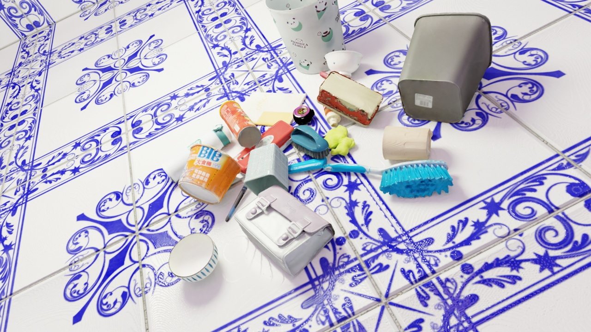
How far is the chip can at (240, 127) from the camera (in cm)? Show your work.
Edges: (222, 103), (255, 145)
Actual size across the line of sight ≈ 15.8 cm
Size in pixels = sqrt((255 - 222)^2 + (145 - 103)^2) = 53 px
Focal length ≈ 420 px
Depth = focal length * actual size / size in pixels = 420 * 15.8 / 53 = 125.2 cm
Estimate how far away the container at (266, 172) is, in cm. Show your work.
Edges: (257, 147), (257, 195)
Actual size across the line of sight ≈ 12.4 cm
Size in pixels = 195 - 147 = 48 px
Depth = focal length * actual size / size in pixels = 420 * 12.4 / 48 = 108.5 cm
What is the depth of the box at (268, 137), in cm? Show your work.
Edges: (240, 168), (293, 127)
Actual size across the line of sight ≈ 19.3 cm
Size in pixels = sqrt((293 - 240)^2 + (168 - 127)^2) = 67 px
Depth = focal length * actual size / size in pixels = 420 * 19.3 / 67 = 121.0 cm
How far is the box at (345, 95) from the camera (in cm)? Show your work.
Edges: (320, 73), (380, 104)
Actual size across the line of sight ≈ 18.5 cm
Size in pixels = sqrt((380 - 320)^2 + (104 - 73)^2) = 68 px
Depth = focal length * actual size / size in pixels = 420 * 18.5 / 68 = 114.3 cm
